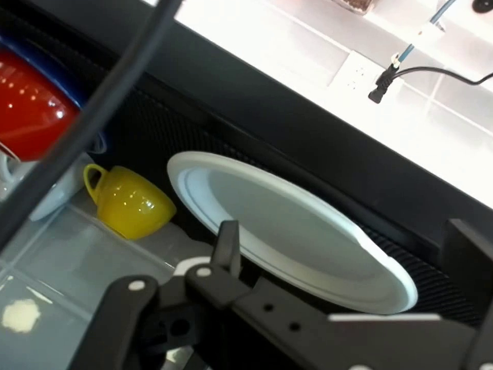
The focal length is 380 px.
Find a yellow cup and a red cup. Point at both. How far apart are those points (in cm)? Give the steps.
Yellow cup: pixel (135, 205), depth: about 43.6 cm
Red cup: pixel (17, 108), depth: about 28.2 cm
Offset across the image: about 8.6 cm
Depth offset = 43.6 - 28.2 = 15.4 cm
Distance = sqrt(offset across the image^2 + depth offset^2) = sqrt(8.6^2 + 15.4^2) = 17.6 cm
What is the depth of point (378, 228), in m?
0.24
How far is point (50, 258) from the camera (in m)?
0.50
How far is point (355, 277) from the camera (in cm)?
32.9
